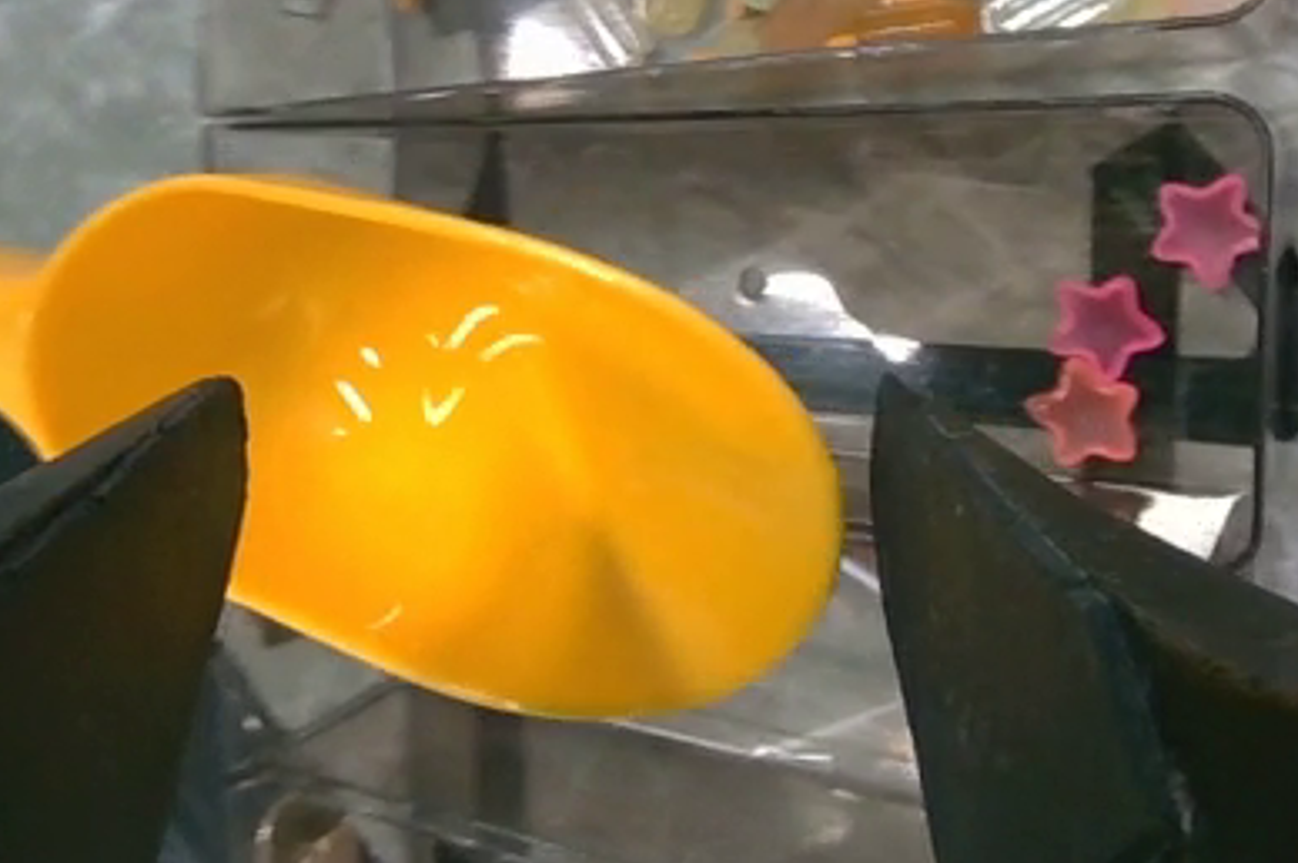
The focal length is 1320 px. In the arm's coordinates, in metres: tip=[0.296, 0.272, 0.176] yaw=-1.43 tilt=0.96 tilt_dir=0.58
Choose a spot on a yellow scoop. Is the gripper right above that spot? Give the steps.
Yellow scoop: at (540, 490)
Spot straight below the gripper: (614, 395)
Error right in the image ≈ -0.014 m
Error up in the image ≈ -0.014 m
Image right, in the arm's axes = (cos(yaw), sin(yaw)) = (cos(-1.43), sin(-1.43)) = (0.140, -0.990)
Image up, in the arm's axes = (-sin(yaw), cos(yaw)) = (0.990, 0.140)
Move = error right × image right + error up × image up = -0.014 × (0.140, -0.990) + (-0.014) × (0.990, 0.140) = (-0.016, 0.012) m
New position = tip + move = (0.296, 0.272) + (-0.016, 0.012) = (0.280, 0.284) m
Distance to move = √((-0.016)² + 0.012²) = 0.02000 m
Lined up (within 0.02 m)? 0.02000 ≥ 0.02, so no
